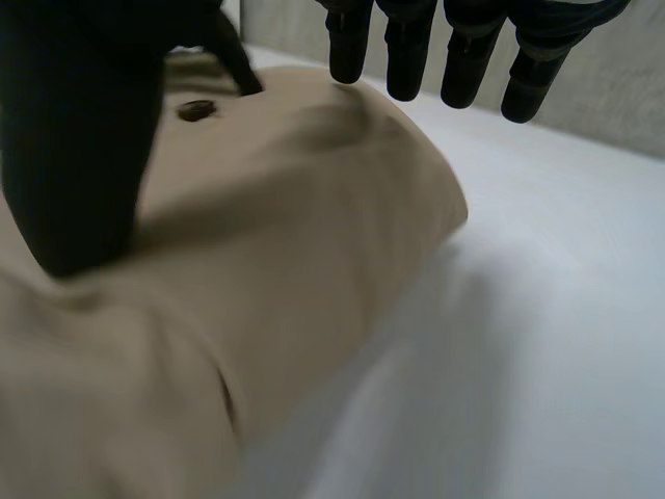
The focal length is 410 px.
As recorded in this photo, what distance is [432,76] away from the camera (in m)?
0.625

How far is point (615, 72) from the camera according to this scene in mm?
479

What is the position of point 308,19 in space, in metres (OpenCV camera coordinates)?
(-0.038, -0.414, 0.742)

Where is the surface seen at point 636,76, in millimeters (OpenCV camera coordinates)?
(355, -196, 468)

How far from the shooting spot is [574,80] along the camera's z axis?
50.9 centimetres

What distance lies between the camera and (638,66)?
0.464 metres

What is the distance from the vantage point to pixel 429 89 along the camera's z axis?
635 mm

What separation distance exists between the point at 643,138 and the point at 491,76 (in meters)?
0.203

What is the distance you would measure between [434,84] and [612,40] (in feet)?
0.752

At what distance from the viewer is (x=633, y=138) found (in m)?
0.491

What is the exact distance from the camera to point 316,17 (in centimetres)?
72.8

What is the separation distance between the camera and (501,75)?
22.12 inches

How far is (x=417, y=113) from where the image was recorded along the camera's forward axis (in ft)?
1.674

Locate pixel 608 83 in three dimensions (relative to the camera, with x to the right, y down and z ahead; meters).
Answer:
(0.336, -0.195, 0.487)
